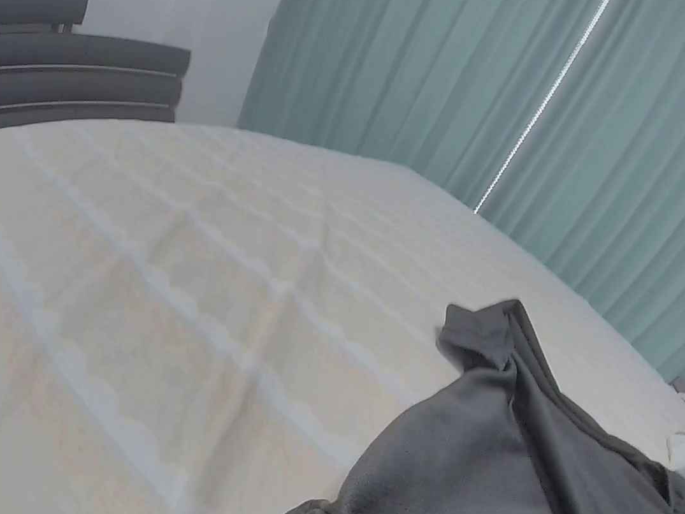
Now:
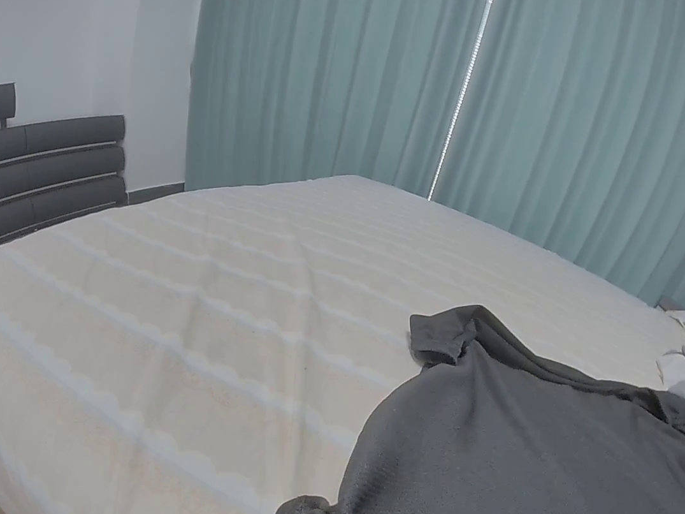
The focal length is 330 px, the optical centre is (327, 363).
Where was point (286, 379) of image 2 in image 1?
[254, 327]
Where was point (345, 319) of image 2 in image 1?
[349, 286]
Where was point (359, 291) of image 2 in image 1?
[376, 264]
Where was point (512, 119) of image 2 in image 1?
[579, 156]
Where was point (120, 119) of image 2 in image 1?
[186, 54]
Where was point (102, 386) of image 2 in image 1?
[35, 277]
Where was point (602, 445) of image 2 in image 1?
[607, 513]
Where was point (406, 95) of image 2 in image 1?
[479, 103]
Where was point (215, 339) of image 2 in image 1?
[187, 262]
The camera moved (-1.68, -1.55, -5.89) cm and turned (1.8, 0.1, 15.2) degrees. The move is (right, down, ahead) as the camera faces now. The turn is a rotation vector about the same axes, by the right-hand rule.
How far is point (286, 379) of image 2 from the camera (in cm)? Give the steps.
In image 1: (254, 327)
Lens distortion: small
Without the rotation = (254, 327) rotated by (-1.8, -0.1, -15.2) degrees = (248, 358)
Parallax in x = 248 - 286 = -38 px
Pixels from centre = 248 - 327 = -79 px
Depth = (focal length * move right - pixels from centre * move ahead) / parallax = (330 * (-1.68) - (-79) * (-5.89)) / (-38) = (-554.4 - 465.31) / (-38) = -1019.71 / (-38) = 26.8 cm
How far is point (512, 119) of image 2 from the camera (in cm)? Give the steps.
In image 1: (579, 156)
Lens distortion: too large to triangulate
Estimated depth ≈ 114.8 cm
